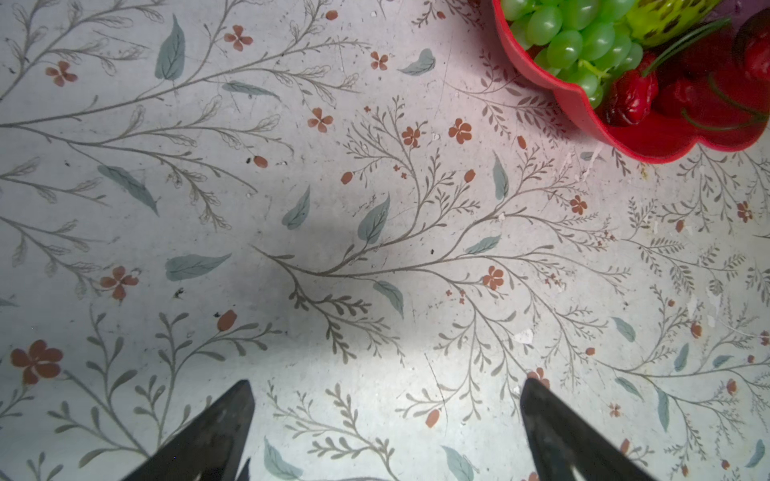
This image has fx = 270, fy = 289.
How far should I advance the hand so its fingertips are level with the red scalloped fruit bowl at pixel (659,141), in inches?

4.5 in ahead.

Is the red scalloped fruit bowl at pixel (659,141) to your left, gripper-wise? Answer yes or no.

No.

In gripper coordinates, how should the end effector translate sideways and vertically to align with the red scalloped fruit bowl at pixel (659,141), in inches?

It's 6.9 in right and 2.5 in up in the gripper's frame.

